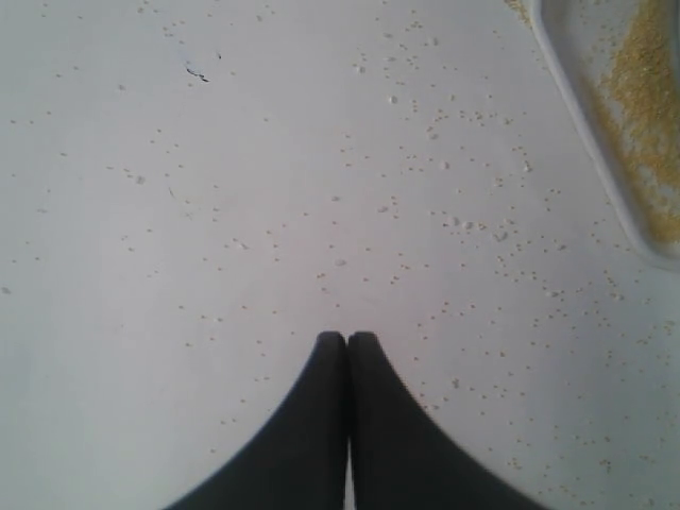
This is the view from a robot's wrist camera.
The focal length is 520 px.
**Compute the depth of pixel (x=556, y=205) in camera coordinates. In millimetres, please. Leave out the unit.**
314

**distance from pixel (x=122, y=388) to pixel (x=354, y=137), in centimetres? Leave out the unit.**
19.1

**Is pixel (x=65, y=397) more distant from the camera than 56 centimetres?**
nope

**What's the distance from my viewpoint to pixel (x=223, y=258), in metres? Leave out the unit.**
0.297

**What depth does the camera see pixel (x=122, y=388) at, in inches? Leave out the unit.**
11.3

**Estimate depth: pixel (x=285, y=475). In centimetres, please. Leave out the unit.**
6.6

